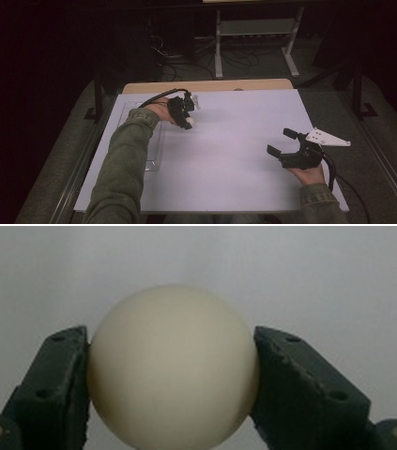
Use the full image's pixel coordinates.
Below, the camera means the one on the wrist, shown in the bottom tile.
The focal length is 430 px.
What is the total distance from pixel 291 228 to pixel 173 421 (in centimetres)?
11.0

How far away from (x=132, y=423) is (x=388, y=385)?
12.1 centimetres

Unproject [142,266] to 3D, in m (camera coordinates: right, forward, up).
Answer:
(-0.022, 0.164, 0.028)

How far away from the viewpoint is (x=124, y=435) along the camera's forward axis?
0.273 feet

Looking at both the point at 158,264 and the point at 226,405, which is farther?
the point at 158,264

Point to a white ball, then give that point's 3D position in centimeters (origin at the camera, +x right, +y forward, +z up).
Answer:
[172,370], at (-0.5, 7.8, -0.6)

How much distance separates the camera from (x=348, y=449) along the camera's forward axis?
72 mm

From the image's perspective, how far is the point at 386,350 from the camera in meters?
0.169

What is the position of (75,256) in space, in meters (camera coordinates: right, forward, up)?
(-0.049, 0.163, 0.032)

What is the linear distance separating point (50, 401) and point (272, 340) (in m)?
0.048

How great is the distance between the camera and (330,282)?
0.167m

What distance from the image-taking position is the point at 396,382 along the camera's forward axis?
0.558ft

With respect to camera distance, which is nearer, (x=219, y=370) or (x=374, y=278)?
(x=219, y=370)

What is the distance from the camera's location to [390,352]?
169 mm

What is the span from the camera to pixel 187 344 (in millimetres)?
81

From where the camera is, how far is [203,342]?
0.270 ft

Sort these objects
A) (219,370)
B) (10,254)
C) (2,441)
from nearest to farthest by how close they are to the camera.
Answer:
1. (2,441)
2. (219,370)
3. (10,254)
